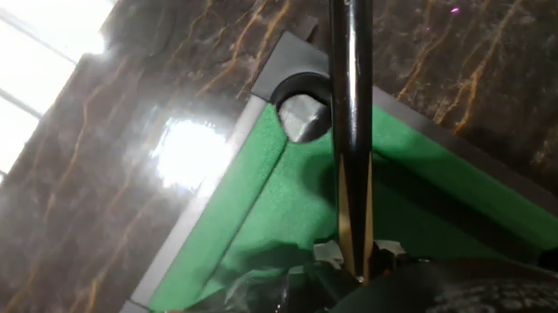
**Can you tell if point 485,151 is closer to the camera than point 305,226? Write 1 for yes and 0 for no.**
0

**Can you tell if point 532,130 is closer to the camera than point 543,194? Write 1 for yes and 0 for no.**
0

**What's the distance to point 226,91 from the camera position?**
~0.288 m

